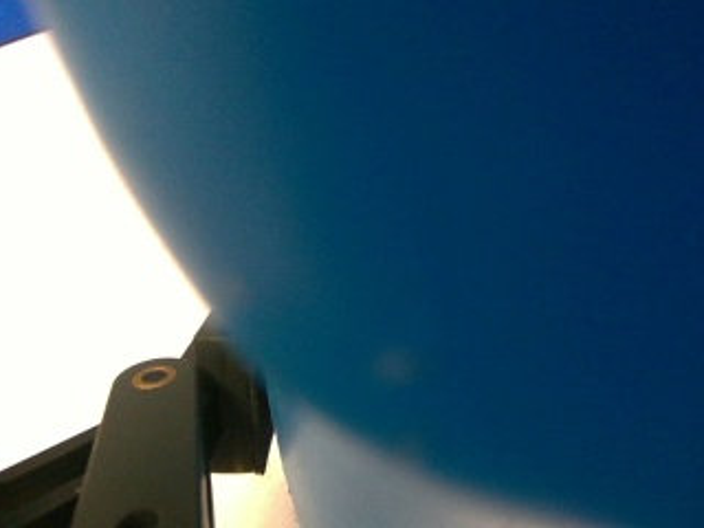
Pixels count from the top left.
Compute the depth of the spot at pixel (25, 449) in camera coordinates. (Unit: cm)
Approximately 15.2 centimeters.
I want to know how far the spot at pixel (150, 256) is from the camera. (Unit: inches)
Approximately 8.0 inches.
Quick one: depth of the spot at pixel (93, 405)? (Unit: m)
Approximately 0.161 meters.
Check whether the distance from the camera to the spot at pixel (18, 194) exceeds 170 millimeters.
Yes.
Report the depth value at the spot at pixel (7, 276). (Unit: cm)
Approximately 19.7 centimeters.
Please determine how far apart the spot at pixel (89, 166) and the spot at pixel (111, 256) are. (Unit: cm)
Approximately 6.6 centimeters.
